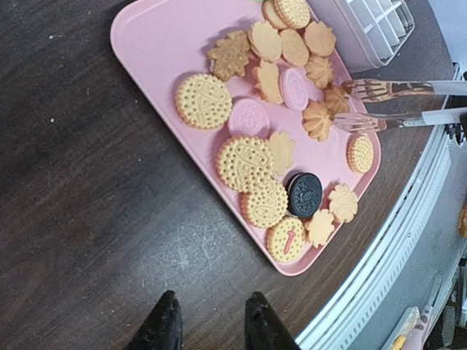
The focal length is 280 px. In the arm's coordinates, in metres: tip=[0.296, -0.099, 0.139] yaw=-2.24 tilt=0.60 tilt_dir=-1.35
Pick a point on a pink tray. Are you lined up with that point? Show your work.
Pink tray: at (164, 33)
Where the gripper would land if it went straight down: (148, 230)
Offset right in the picture ~ 0.009 m
Offset up in the picture ~ 0.165 m
Picture right, in the arm's axes = (cos(yaw), sin(yaw)) = (cos(-2.24), sin(-2.24)) = (-0.620, -0.784)
Picture up, in the arm's axes = (-sin(yaw), cos(yaw)) = (0.784, -0.620)
Move = offset right * picture right + offset up * picture up = 0.009 * (-0.620, -0.784) + 0.165 * (0.784, -0.620) = (0.124, -0.109) m
New position = tip + move = (0.296, -0.099) + (0.124, -0.109) = (0.420, -0.208) m
Distance to move = sqrt(0.124**2 + (-0.109)**2) = 0.165 m
Lined up (within 0.02 m)? 0.165 >= 0.02, so no
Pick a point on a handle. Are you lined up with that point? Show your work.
Handle: at (449, 115)
Where the gripper would land if it went straight down: (148, 230)
Offset right in the picture ~ 0.218 m
Offset up in the picture ~ 0.095 m
Picture right, in the arm's axes = (cos(yaw), sin(yaw)) = (cos(-2.24), sin(-2.24)) = (-0.620, -0.784)
Picture up, in the arm's axes = (-sin(yaw), cos(yaw)) = (0.784, -0.620)
Move = offset right * picture right + offset up * picture up = 0.218 * (-0.620, -0.784) + 0.095 * (0.784, -0.620) = (-0.061, -0.230) m
New position = tip + move = (0.296, -0.099) + (-0.061, -0.230) = (0.235, -0.329) m
Distance to move = sqrt((-0.061)**2 + (-0.230)**2) = 0.238 m
Lined up (within 0.02 m)? 0.238 >= 0.02, so no
